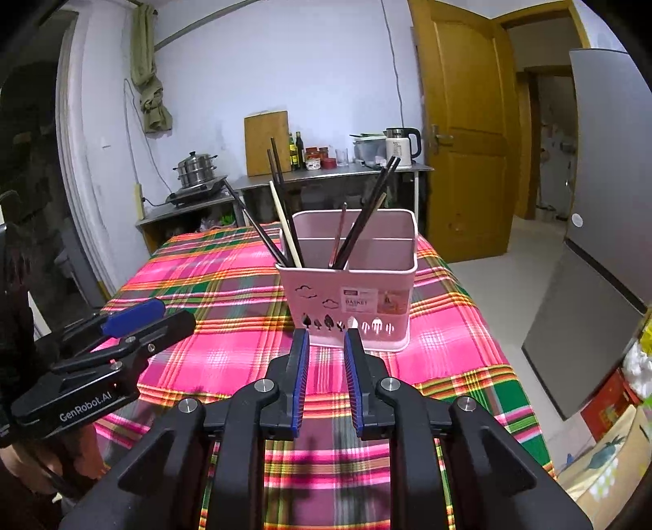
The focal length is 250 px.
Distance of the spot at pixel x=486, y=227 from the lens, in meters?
1.56
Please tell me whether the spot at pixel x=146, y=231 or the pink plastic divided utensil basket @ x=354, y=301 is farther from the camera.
spot at pixel x=146, y=231
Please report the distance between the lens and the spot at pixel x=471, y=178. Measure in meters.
1.37
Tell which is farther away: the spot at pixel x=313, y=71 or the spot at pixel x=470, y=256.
spot at pixel x=470, y=256
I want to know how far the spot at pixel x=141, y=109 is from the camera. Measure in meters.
1.13
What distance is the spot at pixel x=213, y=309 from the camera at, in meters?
0.39
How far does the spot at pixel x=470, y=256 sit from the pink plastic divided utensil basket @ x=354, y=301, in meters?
1.79
